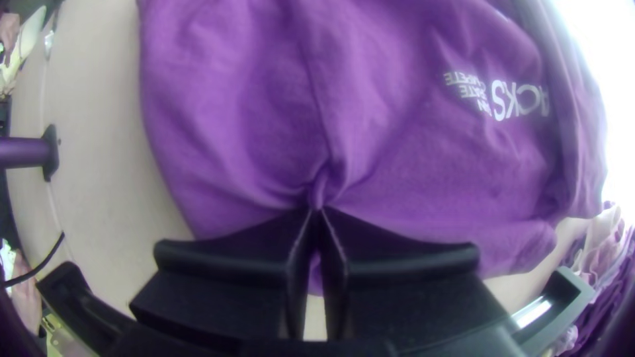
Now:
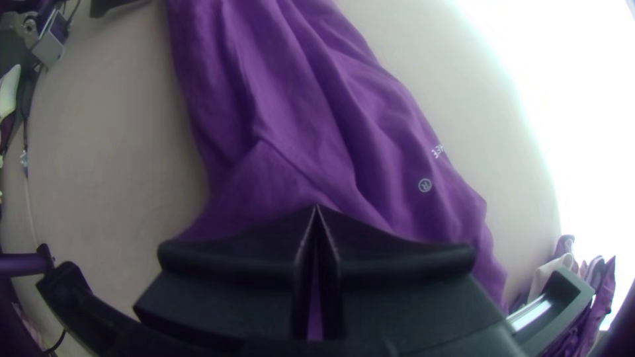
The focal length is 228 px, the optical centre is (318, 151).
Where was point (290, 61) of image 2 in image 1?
out of view
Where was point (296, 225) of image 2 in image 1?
on the gripper
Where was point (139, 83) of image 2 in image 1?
out of view
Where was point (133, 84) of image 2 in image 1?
out of view
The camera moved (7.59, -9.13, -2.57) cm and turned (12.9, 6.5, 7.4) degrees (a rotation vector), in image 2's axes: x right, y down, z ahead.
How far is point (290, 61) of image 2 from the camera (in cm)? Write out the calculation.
Same point in image 1: out of view, so can't triangulate
Depth by eye ≈ 12.8 cm
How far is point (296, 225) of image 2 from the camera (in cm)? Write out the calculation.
Same point in image 1: it moves with the camera, so can't triangulate
Depth by eye ≈ 7.5 cm
